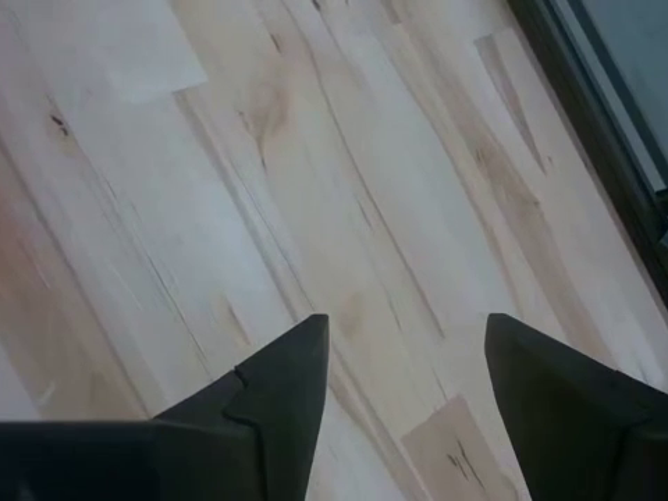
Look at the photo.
camera range to the spot at pixel <455, 135> (inches) = 11
the spot at pixel <359, 146>/the spot at pixel <656, 228> closer to camera = spot at pixel <359, 146>
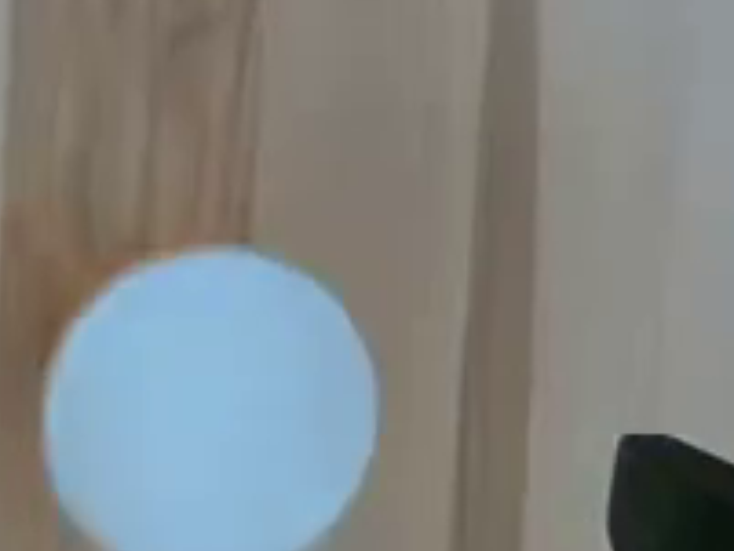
camera range to the spot at pixel <732, 293> (inches) = 10
the spot at pixel <505, 180>/the spot at pixel <151, 465> closer to camera = spot at pixel <151, 465>
